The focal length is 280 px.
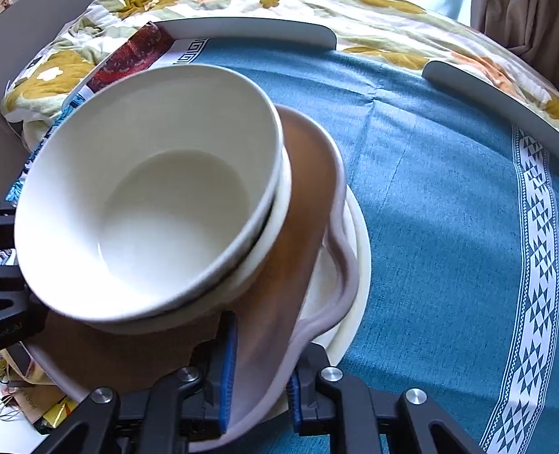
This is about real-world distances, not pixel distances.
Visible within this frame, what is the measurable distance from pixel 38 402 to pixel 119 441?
0.90 metres

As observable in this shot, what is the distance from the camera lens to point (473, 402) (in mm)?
131

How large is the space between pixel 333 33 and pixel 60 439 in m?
0.36

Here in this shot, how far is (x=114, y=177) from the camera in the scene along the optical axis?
13.4 cm

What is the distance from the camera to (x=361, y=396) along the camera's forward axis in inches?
2.59

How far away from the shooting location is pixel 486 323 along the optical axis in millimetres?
154

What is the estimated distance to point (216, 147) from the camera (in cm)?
13.6

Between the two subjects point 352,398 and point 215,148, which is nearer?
point 352,398

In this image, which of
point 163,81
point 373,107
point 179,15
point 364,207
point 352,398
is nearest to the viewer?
point 352,398

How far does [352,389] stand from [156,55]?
1.339 ft

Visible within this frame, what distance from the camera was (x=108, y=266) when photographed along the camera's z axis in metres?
0.12

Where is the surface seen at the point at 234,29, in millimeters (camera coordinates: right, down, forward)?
(-49, -248, 283)

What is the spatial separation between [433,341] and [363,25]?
827mm

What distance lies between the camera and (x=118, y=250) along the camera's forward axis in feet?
0.39

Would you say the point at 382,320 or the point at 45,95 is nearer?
the point at 382,320

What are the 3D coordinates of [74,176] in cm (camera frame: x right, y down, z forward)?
(-10.3, -2.8, 11.4)

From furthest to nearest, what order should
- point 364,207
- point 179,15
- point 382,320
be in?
point 179,15 → point 364,207 → point 382,320

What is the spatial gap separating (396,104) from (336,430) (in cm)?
27.0

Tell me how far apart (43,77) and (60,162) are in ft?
2.37

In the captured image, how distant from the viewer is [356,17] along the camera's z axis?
0.65 meters

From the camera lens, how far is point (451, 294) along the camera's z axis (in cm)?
16.5

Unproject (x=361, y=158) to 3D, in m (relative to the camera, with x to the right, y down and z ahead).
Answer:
(0.065, -0.055, 0.214)
